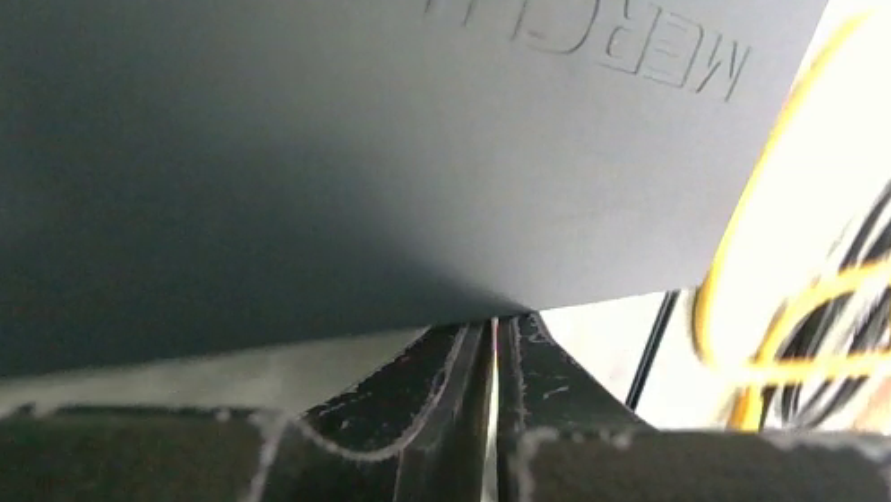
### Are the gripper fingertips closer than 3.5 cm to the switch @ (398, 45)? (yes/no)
No

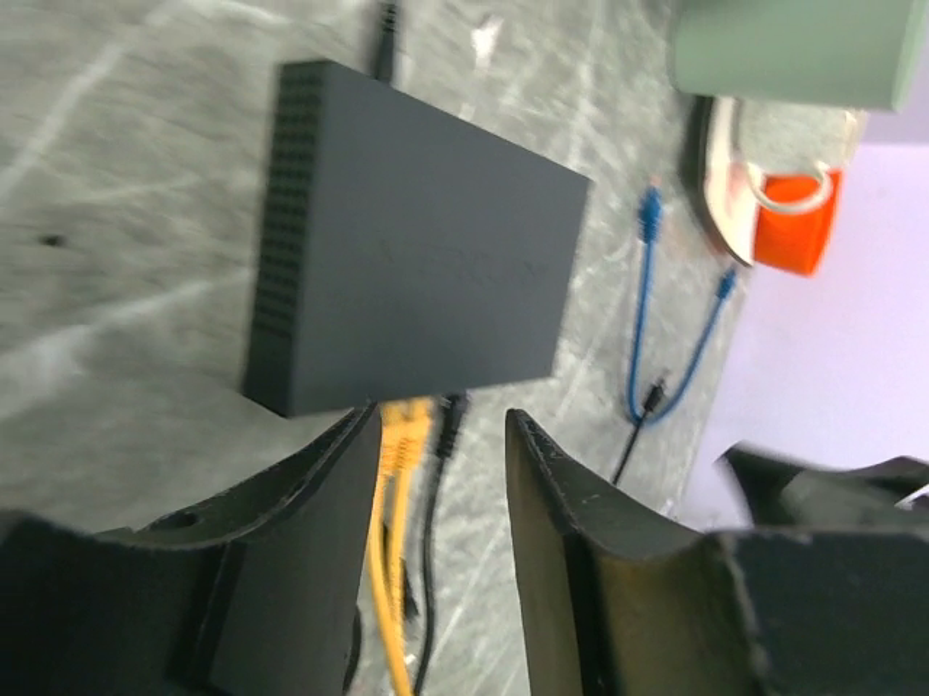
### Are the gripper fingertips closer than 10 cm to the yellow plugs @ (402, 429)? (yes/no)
Yes

